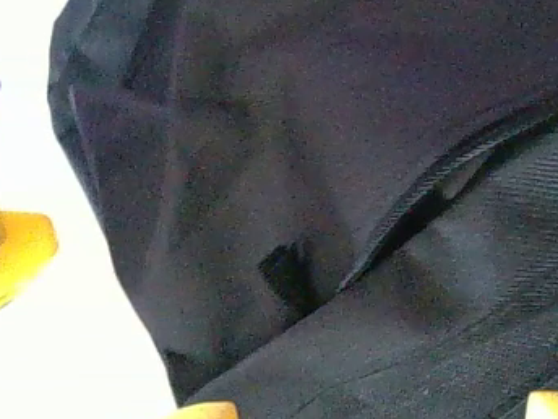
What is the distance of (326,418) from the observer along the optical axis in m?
0.183

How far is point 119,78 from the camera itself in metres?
0.272

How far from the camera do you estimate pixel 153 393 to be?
35.9 cm

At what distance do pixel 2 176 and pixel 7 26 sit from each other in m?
0.133

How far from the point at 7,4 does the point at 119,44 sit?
252 mm

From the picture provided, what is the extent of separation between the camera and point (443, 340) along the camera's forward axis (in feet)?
0.503

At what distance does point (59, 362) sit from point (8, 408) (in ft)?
0.233

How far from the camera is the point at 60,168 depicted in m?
0.497

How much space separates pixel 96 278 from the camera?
42.8 cm

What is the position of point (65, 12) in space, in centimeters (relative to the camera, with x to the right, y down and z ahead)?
(-9.3, -8.8, 29.1)

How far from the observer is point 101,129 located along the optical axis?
0.233 meters

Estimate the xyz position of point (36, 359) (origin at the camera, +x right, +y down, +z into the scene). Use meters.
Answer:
(-0.164, 0.102, 0.464)

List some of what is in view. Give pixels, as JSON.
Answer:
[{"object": "slit", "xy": [463, 166]}]

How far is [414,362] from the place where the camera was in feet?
0.527
